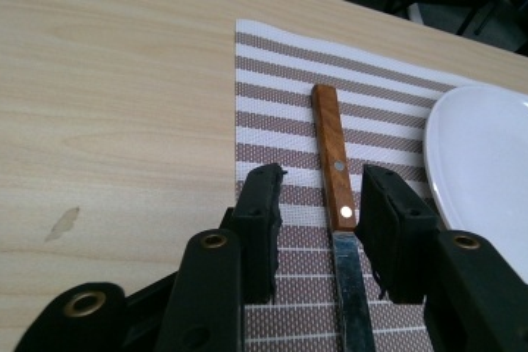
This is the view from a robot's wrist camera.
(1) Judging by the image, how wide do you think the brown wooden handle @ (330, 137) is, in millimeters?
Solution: 13mm.
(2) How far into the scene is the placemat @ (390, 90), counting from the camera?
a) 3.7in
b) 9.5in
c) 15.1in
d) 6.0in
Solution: b) 9.5in
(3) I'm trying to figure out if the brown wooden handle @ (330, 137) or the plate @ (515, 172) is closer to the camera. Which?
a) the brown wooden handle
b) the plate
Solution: a) the brown wooden handle
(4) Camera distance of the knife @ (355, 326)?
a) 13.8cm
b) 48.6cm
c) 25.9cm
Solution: a) 13.8cm
